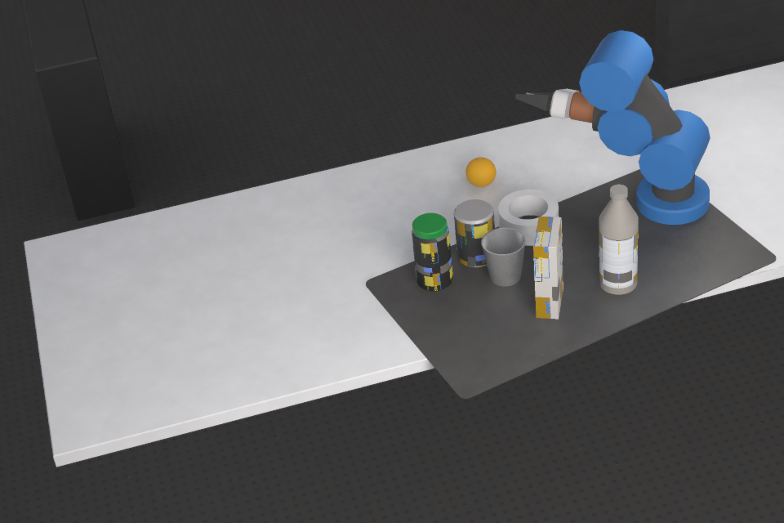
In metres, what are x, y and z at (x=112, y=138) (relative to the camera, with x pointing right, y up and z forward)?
(-0.758, 0.333, 4.015)

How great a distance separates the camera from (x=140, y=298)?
2797 mm

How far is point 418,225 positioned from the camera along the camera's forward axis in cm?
266.3

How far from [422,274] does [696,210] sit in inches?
21.30

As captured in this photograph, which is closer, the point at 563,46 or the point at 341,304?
the point at 341,304

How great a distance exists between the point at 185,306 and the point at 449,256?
19.82 inches

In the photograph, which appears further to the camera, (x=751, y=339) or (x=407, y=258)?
(x=751, y=339)

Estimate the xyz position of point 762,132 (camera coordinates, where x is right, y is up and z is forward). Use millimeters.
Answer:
(756, 263, 3027)

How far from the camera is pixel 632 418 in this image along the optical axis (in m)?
3.361

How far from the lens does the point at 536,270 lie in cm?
257.8

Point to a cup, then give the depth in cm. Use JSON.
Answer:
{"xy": [504, 255], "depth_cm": 266.1}

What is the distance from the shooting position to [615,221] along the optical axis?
2582 millimetres

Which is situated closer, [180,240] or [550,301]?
[550,301]

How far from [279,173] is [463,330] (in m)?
1.698

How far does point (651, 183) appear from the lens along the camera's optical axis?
9.136 feet

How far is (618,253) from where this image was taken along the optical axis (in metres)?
2.617

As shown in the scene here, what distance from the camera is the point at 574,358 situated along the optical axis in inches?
139.04

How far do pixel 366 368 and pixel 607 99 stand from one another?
662mm
